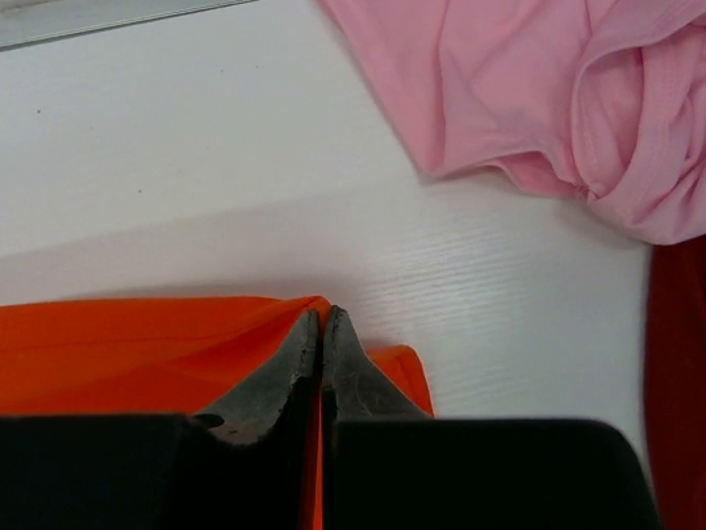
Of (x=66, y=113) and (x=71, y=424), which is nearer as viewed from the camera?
(x=71, y=424)

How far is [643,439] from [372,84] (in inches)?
8.76

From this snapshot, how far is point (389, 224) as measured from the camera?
0.26 metres

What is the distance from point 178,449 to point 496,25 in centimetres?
27.6

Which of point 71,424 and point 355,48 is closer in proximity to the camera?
point 71,424

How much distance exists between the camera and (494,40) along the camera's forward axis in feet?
0.85

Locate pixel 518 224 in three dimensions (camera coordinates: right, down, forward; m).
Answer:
(0.084, -0.021, 0.263)

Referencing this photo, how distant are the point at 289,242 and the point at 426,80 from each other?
10.7cm

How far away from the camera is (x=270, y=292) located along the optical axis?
0.26 m

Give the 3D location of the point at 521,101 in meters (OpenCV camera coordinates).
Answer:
(0.081, -0.079, 0.249)

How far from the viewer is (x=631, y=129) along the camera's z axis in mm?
249

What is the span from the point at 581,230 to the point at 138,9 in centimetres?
25.9

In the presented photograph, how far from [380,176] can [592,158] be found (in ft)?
0.33

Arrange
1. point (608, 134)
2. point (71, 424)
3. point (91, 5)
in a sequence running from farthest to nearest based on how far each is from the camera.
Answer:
point (91, 5) > point (608, 134) > point (71, 424)

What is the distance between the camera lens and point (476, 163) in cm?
23.2

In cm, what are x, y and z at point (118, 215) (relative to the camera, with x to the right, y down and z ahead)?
(-11.8, -2.5, 25.9)

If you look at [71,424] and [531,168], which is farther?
[531,168]

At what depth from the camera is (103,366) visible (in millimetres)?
232

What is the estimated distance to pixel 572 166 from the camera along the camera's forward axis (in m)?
0.25

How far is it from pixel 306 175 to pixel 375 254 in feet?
0.17

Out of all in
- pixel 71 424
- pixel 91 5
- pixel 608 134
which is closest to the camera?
pixel 71 424

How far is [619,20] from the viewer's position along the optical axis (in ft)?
0.79

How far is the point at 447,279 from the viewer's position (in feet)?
0.85
